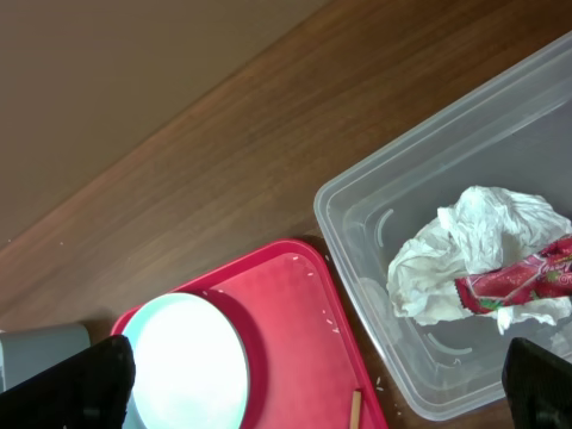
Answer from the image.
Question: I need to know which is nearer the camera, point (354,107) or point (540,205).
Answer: Point (540,205)

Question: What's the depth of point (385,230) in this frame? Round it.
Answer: About 38 centimetres

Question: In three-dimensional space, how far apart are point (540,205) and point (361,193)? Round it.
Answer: About 15 centimetres

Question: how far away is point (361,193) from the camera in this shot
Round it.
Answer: About 35 centimetres

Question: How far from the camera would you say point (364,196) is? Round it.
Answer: About 36 centimetres

